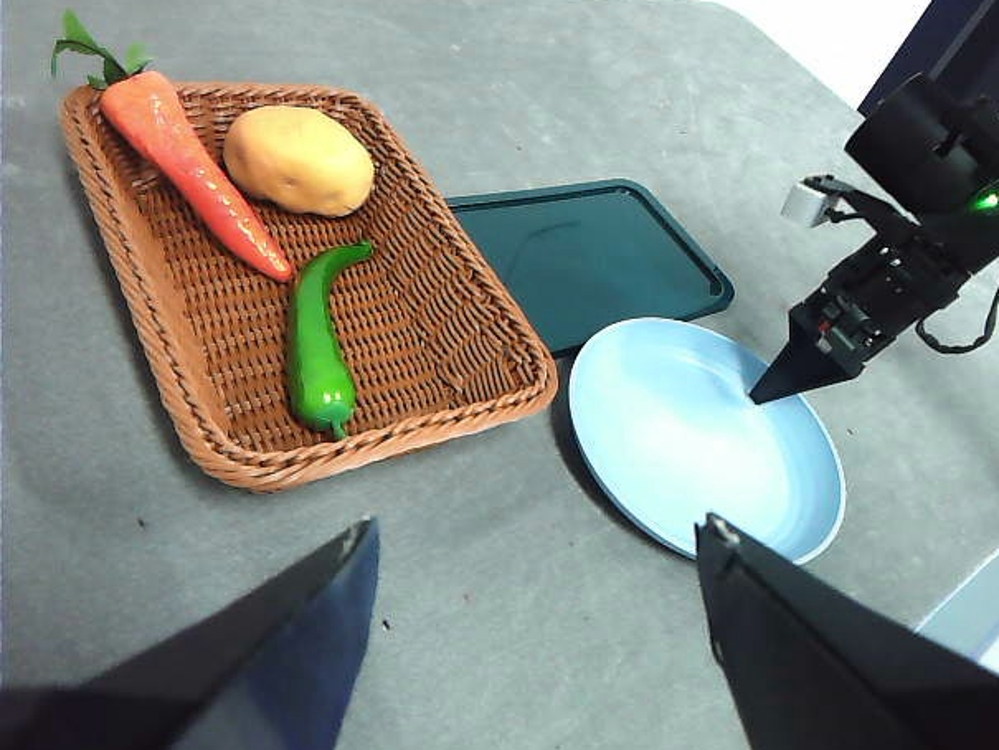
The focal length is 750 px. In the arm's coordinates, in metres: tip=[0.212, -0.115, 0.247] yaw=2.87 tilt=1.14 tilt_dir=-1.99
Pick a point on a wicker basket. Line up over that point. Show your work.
Wicker basket: pixel (433, 380)
Spot straight below the gripper: below the picture
Error right in the picture ≈ 0.003 m
Error up in the picture ≈ 0.246 m
Picture right, in the arm's axes = (cos(yaw), sin(yaw)) = (cos(2.87), sin(2.87)) = (-0.963, 0.268)
Picture up, in the arm's axes = (-sin(yaw), cos(yaw)) = (-0.268, -0.963)
Move = error right × picture right + error up × picture up = 0.003 × (-0.963, 0.268) + 0.246 × (-0.268, -0.963) = (-0.069, -0.236) m
Target = tip + move = (0.212, -0.115) + (-0.069, -0.236) = (0.143, -0.351) m
Distance to move = √((-0.069)² + (-0.236)²) = 0.246 m
Lined up already (within 0.02 m)? 0.246 ≥ 0.02, so no
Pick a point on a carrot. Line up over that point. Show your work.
Carrot: pixel (192, 157)
Spot straight below the gripper: below the picture
Error right in the picture ≈ -0.155 m
Error up in the picture ≈ 0.318 m
Picture right, in the arm's axes = (cos(yaw), sin(yaw)) = (cos(2.87), sin(2.87)) = (-0.963, 0.268)
Picture up, in the arm's axes = (-sin(yaw), cos(yaw)) = (-0.268, -0.963)
Move = error right × picture right + error up × picture up = -0.155 × (-0.963, 0.268) + 0.318 × (-0.268, -0.963) = (0.064, -0.348) m
Target = tip + move = (0.212, -0.115) + (0.064, -0.348) = (0.276, -0.463) m
Distance to move = √(0.064² + (-0.348)²) = 0.354 m
Lined up already (within 0.02 m)? 0.354 ≥ 0.02, so no
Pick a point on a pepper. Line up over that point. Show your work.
Pepper: pixel (317, 334)
Spot straight below the gripper: below the picture
Error right in the picture ≈ -0.066 m
Error up in the picture ≈ 0.229 m
Picture right, in the arm's axes = (cos(yaw), sin(yaw)) = (cos(2.87), sin(2.87)) = (-0.963, 0.268)
Picture up, in the arm's axes = (-sin(yaw), cos(yaw)) = (-0.268, -0.963)
Move = error right × picture right + error up × picture up = -0.066 × (-0.963, 0.268) + 0.229 × (-0.268, -0.963) = (0.002, -0.238) m
Target = tip + move = (0.212, -0.115) + (0.002, -0.238) = (0.214, -0.353) m
Distance to move = √(0.002² + (-0.238)²) = 0.238 m
Lined up already (within 0.02 m)? 0.238 ≥ 0.02, so no
